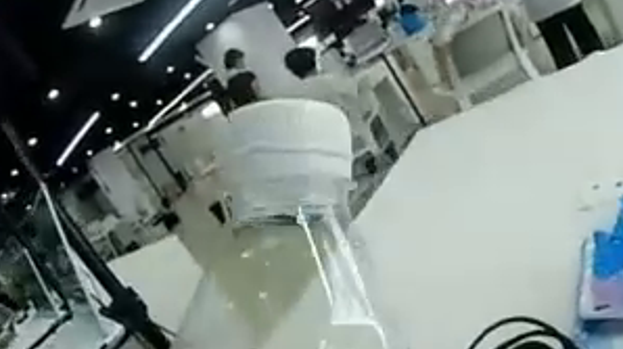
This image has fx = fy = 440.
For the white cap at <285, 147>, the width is 0.030 m.
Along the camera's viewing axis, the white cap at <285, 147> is 0.097 m out.
